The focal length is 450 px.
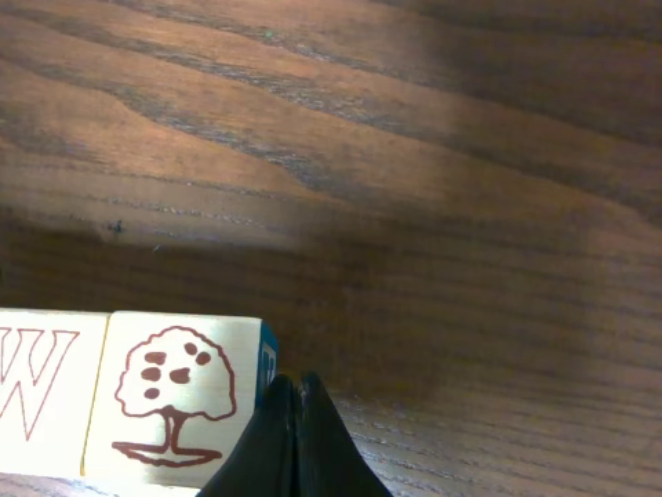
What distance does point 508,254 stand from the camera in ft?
0.38

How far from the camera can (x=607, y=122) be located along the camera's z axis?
117 mm

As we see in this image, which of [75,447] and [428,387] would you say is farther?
[428,387]

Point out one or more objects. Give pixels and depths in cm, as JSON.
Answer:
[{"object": "tree block", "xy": [174, 394], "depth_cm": 7.9}]

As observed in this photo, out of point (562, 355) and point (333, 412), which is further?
point (562, 355)

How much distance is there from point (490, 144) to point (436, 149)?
1.3cm

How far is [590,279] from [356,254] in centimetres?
5.7

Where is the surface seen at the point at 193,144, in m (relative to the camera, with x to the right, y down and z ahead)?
(-0.037, -0.028, 0.118)

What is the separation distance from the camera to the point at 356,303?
0.12m

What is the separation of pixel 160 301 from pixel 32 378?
0.136 feet

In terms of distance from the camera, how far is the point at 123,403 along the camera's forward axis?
77 millimetres

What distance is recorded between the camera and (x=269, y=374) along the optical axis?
0.299 ft

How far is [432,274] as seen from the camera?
4.57 inches

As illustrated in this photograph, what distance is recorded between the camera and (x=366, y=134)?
4.64 inches

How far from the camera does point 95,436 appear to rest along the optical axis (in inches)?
2.98

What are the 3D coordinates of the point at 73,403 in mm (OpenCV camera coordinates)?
(-47, 28, 77)

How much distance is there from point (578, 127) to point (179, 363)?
0.357 feet
